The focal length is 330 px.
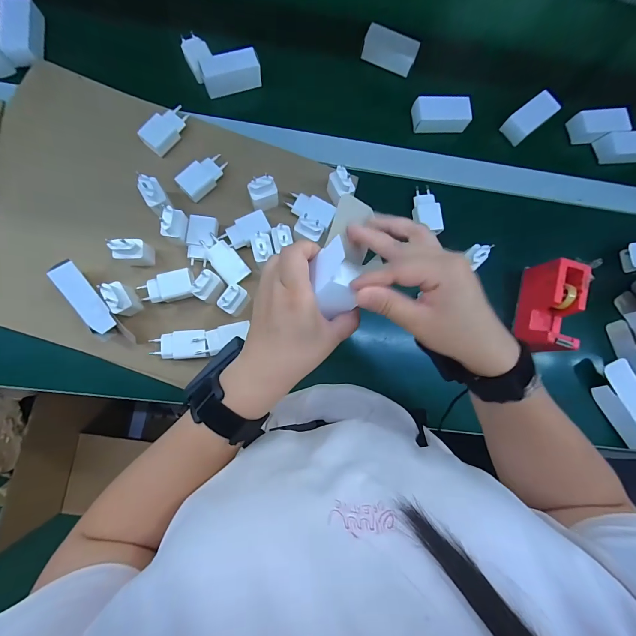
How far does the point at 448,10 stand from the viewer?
0.871 m

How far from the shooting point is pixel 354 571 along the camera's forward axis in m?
0.159

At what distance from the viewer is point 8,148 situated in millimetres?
472

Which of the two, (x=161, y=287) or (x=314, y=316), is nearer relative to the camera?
(x=314, y=316)

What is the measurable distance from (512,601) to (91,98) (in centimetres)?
76.4

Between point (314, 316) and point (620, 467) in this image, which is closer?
point (314, 316)

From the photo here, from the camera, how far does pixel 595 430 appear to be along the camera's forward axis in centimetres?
54.5

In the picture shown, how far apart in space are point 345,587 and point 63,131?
0.693m

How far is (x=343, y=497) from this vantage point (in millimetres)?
200

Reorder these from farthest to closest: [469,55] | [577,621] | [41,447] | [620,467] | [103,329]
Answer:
[469,55]
[41,447]
[620,467]
[103,329]
[577,621]

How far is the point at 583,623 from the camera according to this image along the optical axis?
0.140 metres

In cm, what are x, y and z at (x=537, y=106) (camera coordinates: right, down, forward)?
(37.4, -36.0, 55.6)

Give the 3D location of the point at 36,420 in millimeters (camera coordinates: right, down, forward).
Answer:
(-591, 215, 687)

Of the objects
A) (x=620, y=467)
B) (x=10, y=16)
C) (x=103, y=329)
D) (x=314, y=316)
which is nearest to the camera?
(x=314, y=316)

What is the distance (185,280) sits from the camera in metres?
0.466

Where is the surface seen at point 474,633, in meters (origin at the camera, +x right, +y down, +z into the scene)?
(0.067, 0.136, 0.141)

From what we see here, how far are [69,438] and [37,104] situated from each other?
0.720m

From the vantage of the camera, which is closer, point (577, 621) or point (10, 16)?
point (577, 621)

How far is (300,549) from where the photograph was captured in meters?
0.164

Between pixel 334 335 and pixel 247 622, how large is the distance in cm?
17.6

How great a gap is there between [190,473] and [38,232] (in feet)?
1.626

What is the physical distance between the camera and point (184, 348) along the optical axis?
453 mm

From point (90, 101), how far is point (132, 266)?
0.939ft
